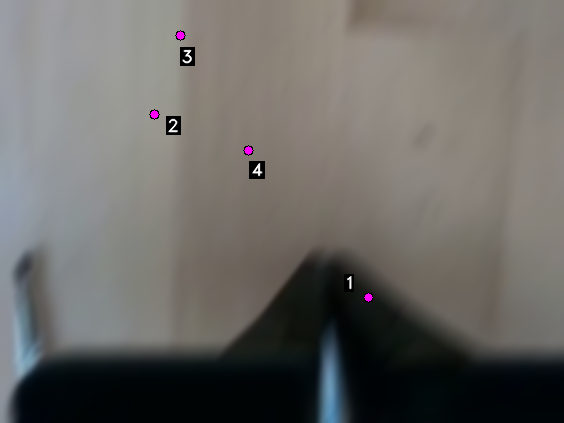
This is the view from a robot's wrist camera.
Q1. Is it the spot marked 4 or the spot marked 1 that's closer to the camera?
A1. spot marked 1

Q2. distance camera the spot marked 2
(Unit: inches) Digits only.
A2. 4.0

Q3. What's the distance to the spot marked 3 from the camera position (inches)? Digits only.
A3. 3.9

